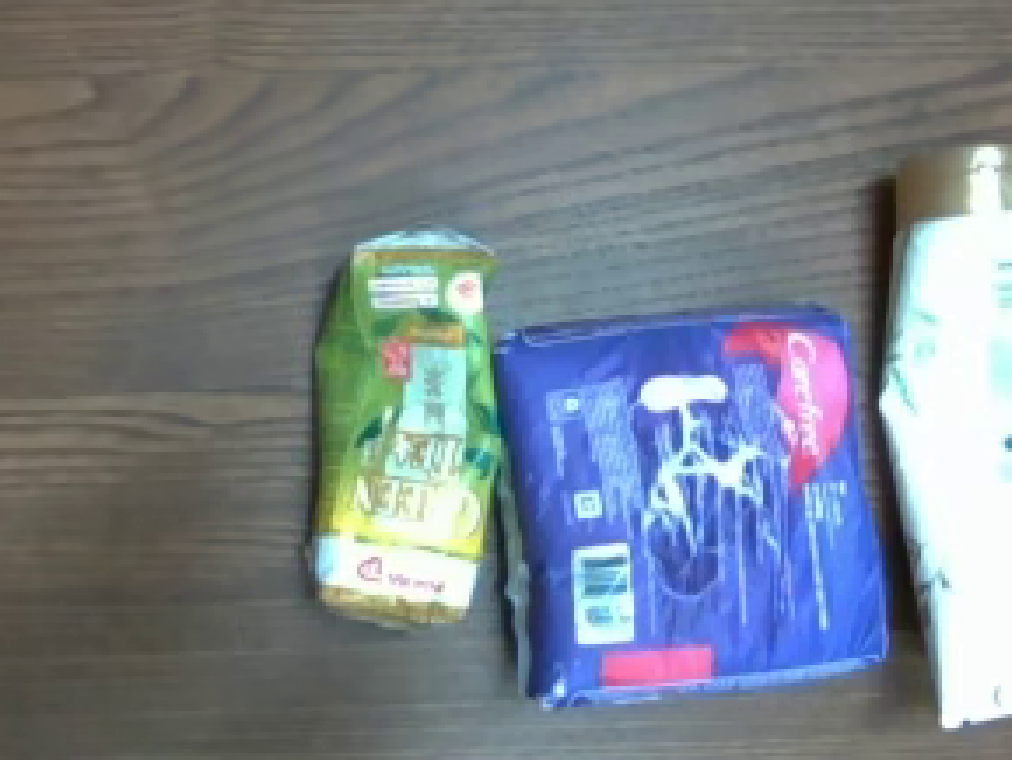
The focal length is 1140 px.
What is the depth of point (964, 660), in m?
0.40
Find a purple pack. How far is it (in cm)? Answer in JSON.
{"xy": [695, 586], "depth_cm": 37.7}
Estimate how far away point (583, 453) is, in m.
0.38
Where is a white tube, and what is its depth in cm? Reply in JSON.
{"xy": [975, 404], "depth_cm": 41.2}
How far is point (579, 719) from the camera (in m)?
0.43
